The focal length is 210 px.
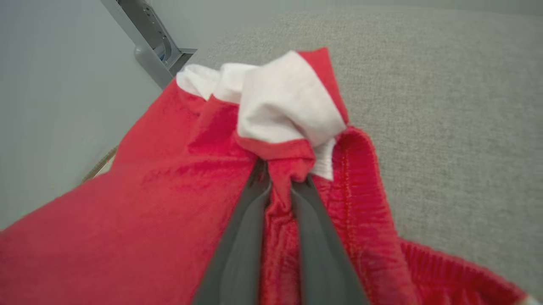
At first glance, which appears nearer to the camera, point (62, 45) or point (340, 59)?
point (340, 59)

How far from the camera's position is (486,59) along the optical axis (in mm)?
133

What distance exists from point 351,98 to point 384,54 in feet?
0.176

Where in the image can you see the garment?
(169, 203)

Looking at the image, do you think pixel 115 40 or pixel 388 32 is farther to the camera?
pixel 115 40

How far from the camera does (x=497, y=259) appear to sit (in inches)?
3.09

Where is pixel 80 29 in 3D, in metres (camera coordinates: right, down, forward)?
(-0.345, -0.213, 0.351)

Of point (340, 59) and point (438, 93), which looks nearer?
point (438, 93)

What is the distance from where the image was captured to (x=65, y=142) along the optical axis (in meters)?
0.383

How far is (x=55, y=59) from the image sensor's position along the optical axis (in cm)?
33.4

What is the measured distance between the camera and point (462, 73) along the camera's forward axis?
0.130 m

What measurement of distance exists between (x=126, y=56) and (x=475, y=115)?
1.877 feet

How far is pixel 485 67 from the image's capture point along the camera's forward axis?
12.9 centimetres

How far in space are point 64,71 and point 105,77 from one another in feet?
0.234

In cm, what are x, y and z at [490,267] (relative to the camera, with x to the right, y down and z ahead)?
(8.9, 4.9, 7.8)

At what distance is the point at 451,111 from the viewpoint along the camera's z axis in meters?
0.117

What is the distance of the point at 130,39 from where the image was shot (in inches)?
17.18

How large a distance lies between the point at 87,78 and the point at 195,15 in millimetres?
356
